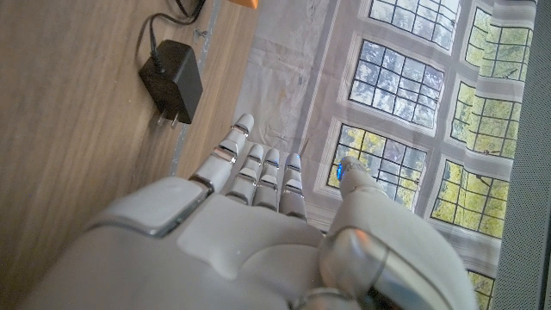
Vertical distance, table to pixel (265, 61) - 50 mm
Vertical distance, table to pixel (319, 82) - 208 mm
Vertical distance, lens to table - 115 mm
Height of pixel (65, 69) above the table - 0 mm
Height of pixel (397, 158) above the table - 473 mm
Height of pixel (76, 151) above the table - 0 mm
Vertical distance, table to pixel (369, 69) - 337 mm
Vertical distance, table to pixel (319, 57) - 193 mm
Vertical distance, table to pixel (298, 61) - 137 mm
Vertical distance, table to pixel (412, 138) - 508 mm
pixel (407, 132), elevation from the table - 491 mm
